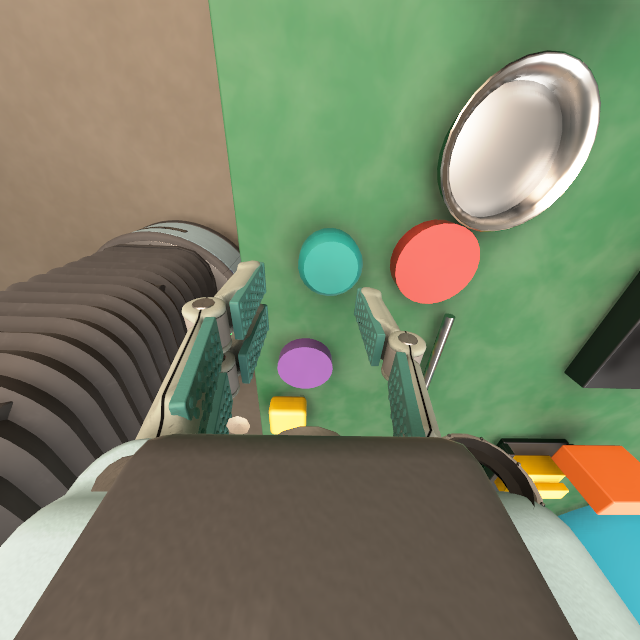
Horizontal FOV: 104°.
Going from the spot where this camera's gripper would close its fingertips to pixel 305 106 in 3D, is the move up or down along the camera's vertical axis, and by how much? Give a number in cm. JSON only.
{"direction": "up", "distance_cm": 14.1}

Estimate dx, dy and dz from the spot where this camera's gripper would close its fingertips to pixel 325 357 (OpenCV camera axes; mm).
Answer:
(11, 43, 128)

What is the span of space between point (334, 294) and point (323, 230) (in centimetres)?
5.3

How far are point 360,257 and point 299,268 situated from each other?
0.050 metres

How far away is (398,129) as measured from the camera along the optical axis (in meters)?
0.174

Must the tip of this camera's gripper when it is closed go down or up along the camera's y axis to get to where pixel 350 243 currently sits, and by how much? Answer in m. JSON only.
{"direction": "up", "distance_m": 0.057}

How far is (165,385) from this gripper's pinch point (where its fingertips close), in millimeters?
83

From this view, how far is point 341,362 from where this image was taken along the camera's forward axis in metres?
0.286

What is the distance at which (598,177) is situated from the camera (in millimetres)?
192

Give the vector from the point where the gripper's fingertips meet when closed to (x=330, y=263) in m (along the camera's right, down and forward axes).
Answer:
(0.013, -0.042, 0.065)

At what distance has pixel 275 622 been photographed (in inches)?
0.52

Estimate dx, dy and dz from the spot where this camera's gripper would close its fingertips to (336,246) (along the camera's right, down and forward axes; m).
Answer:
(0.017, -0.054, 0.058)

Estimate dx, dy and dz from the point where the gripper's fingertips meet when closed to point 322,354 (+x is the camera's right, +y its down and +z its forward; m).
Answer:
(0.007, 0.039, 0.126)

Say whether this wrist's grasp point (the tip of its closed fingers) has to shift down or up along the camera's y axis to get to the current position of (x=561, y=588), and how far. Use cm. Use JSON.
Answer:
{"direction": "down", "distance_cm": 3.5}

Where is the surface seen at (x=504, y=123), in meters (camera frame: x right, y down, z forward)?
(0.128, -0.136, 0.171)

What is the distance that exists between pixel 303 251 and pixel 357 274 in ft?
0.157

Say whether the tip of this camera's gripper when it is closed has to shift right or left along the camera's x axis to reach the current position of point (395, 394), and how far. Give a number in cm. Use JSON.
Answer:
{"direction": "right", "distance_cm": 3.1}

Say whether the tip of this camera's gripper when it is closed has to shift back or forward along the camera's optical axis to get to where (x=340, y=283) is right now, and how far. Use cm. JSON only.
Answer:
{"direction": "forward", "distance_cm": 7.4}

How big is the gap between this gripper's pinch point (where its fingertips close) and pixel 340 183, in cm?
12.0

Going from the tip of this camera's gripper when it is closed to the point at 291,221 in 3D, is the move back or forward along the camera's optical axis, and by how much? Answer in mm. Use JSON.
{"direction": "forward", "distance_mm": 72}
